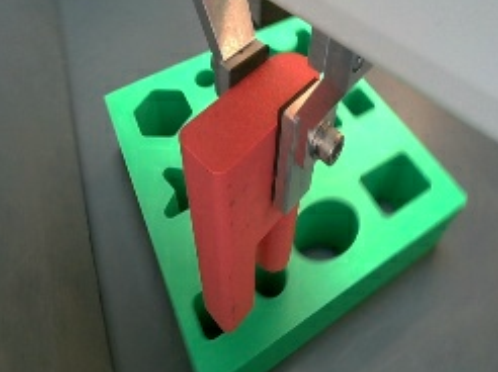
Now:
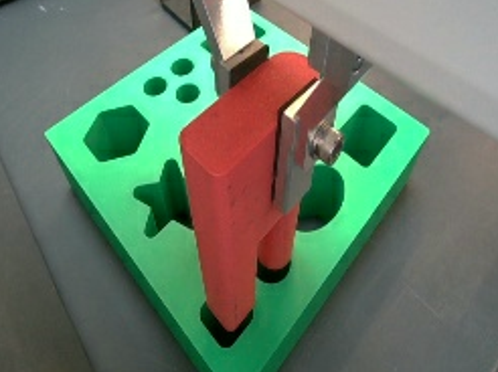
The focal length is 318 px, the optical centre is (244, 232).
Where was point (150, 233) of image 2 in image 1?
[170, 214]
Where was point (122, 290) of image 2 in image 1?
[142, 253]
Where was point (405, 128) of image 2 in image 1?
[440, 189]
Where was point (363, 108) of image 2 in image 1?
[401, 156]
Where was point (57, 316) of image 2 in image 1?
[84, 257]
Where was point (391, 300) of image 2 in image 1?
[388, 355]
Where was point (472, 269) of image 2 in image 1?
[485, 357]
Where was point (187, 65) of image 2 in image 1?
hidden
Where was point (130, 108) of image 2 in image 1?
[179, 92]
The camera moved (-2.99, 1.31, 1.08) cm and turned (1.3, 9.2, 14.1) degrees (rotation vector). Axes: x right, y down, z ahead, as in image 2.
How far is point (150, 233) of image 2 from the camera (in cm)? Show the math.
In image 1: (170, 214)
Lens distortion: small
Corrected for the turn = (170, 214) rotated by (-1.3, -9.2, -14.1) degrees = (113, 246)
Disparity in x = 113 − 150 = -37 px
Pixels from centre = 113 − 244 = -131 px
Depth = (focal length × move right − pixels from centre × move ahead) ÷ disparity = (318 × (-2.99) − (-131) × 1.08) ÷ (-37) = (-950.82 − (-141.48)) ÷ (-37) = -809.34 ÷ (-37) = 21.9 cm
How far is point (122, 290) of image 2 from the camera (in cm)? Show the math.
In image 1: (142, 253)
Lens distortion: small, but non-square pixels can throw off triangulation
Estimated depth ≈ 25.2 cm
